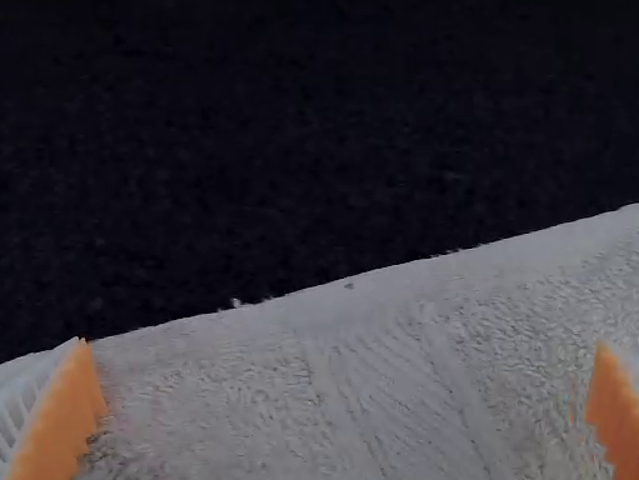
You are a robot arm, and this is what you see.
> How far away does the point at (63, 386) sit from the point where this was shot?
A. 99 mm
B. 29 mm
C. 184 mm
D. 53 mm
A
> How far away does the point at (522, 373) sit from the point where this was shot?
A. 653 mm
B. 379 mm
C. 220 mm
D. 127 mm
D
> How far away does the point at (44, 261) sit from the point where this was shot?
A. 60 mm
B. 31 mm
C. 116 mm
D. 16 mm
C
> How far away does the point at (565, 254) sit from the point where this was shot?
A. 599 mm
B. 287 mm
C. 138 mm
C
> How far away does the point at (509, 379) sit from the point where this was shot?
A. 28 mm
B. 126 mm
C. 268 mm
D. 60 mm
B
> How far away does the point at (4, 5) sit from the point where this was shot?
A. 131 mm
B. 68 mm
A
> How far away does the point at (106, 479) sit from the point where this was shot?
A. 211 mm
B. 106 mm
B
